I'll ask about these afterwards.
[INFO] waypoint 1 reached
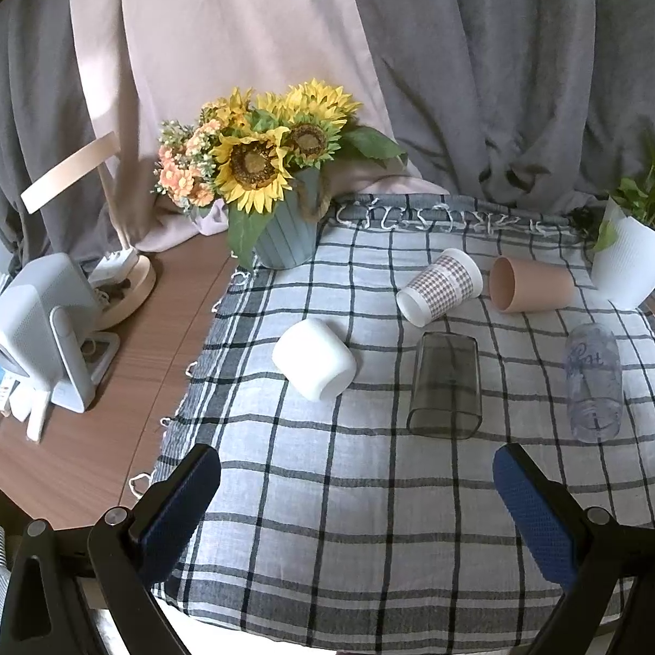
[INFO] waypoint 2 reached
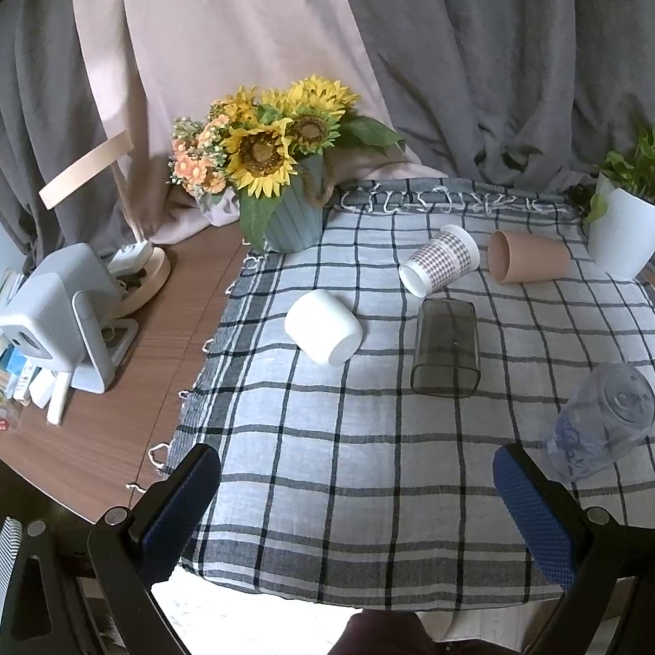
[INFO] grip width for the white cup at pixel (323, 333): 0.08 m.
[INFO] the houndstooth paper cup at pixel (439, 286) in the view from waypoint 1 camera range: 0.37 m.
